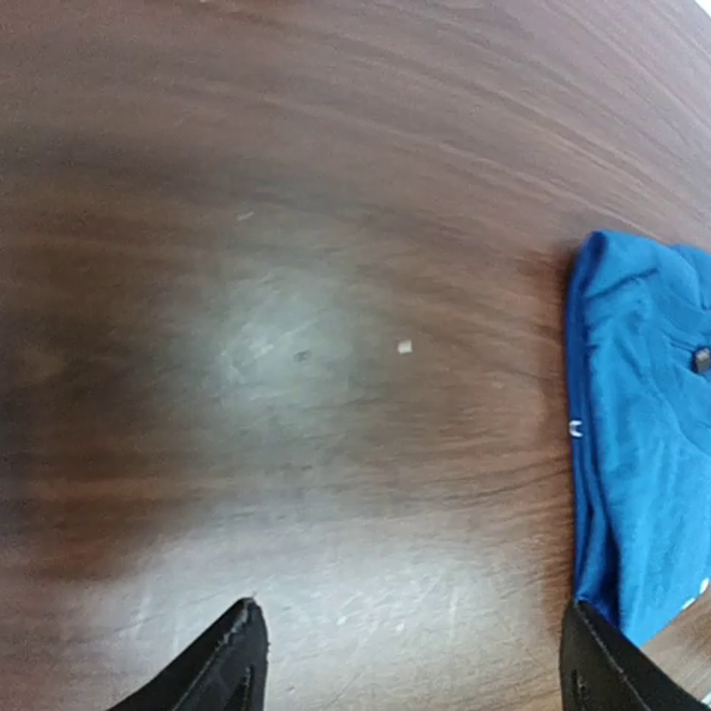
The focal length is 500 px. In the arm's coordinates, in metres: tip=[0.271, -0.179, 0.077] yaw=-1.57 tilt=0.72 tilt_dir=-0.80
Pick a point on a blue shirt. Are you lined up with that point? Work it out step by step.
Blue shirt: pixel (673, 347)
Spot straight below the gripper: (294, 539)
Error right in the image ≈ 0.202 m
Error up in the image ≈ 0.074 m
Image right, in the arm's axes = (cos(yaw), sin(yaw)) = (cos(-1.57), sin(-1.57)) = (0.001, -1.000)
Image up, in the arm's axes = (-sin(yaw), cos(yaw)) = (1.000, 0.001)
Move = error right × image right + error up × image up = 0.202 × (0.001, -1.000) + 0.074 × (1.000, 0.001) = (0.074, -0.202) m
New position = tip + move = (0.271, -0.179) + (0.074, -0.202) = (0.345, -0.381) m
Length of the move = √(0.074² + (-0.202)²) = 0.215 m
Lined up (within 0.02 m)? 0.215 ≥ 0.02, so no
